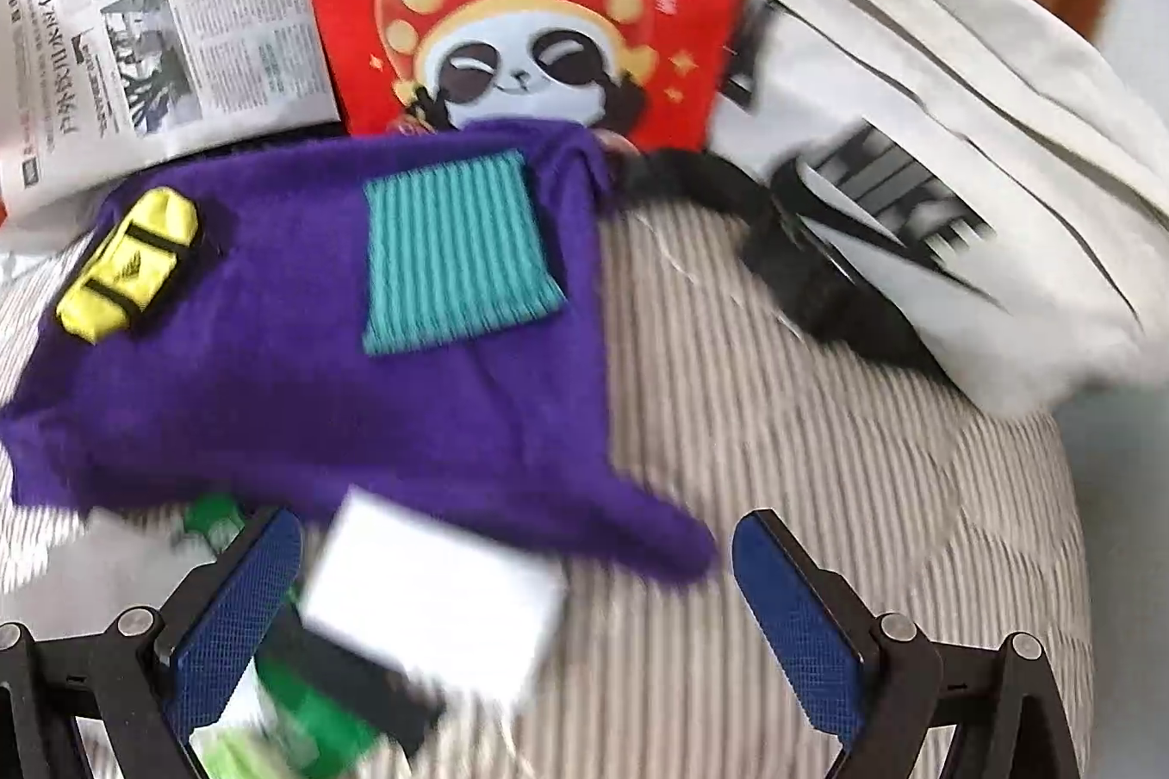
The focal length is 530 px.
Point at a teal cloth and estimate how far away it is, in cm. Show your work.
Pixel: (454, 258)
Opposite edges: (368, 270), (539, 232)
Apparent span = √((539 − 368)² + (270 − 232)²) = 175 px
True span ≈ 8.7 cm
Distance = focal length × true span ÷ apparent span = 530 × 8.7 ÷ 175 = 26.3 cm
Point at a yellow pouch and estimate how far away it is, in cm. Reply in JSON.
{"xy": [127, 271], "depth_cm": 26.6}
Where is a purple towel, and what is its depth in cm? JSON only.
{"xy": [301, 370], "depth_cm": 24.7}
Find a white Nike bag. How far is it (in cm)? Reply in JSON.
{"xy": [938, 180], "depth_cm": 17.8}
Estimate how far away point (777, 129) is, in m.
0.237
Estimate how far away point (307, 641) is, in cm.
17.8
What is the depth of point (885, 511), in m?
0.198
